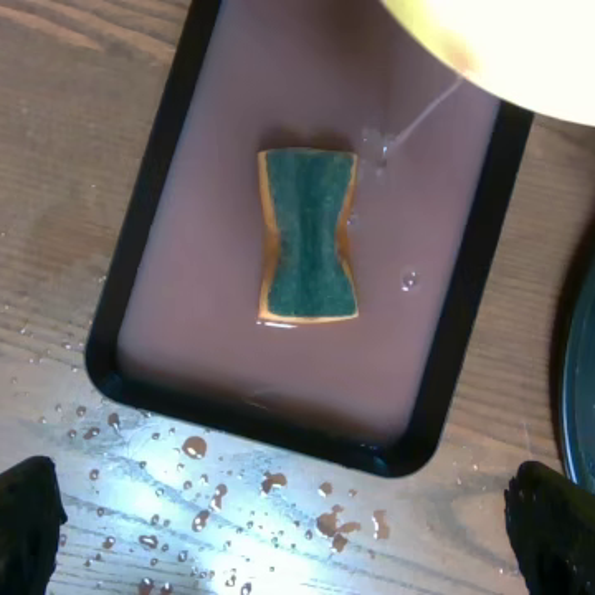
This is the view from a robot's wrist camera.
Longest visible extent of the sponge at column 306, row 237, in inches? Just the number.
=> 3.6
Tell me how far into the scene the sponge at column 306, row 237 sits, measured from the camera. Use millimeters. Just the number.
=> 284
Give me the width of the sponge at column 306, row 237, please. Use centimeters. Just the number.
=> 4.4
